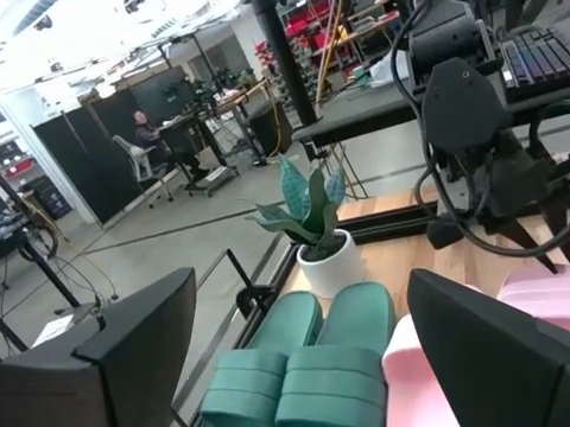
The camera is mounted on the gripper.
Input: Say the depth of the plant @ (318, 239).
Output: 59.9 centimeters
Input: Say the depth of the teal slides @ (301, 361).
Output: 38.9 centimeters
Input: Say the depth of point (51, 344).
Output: 6.1 centimeters
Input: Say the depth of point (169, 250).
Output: 335.4 centimeters
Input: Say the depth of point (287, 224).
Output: 56.4 centimeters
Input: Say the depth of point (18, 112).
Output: 414.2 centimeters
